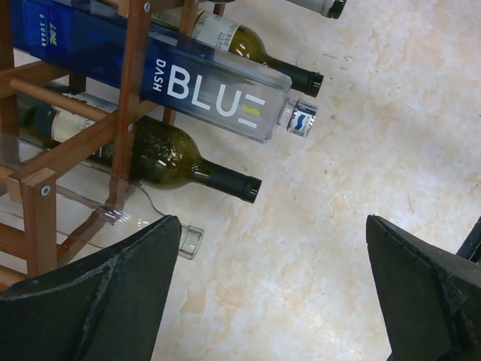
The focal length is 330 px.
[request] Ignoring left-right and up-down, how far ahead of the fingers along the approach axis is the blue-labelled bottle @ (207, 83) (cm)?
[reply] 18.0 centimeters
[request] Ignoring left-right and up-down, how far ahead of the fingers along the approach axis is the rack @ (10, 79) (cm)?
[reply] 17.5 centimeters
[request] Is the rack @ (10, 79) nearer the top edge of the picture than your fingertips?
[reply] yes
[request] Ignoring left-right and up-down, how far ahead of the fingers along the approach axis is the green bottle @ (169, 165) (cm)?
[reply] 15.8 centimeters
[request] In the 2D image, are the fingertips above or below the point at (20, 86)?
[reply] below
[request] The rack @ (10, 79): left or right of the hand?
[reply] left
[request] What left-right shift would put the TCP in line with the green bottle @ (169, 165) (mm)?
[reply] 111 millimeters left
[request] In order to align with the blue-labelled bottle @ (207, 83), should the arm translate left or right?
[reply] left
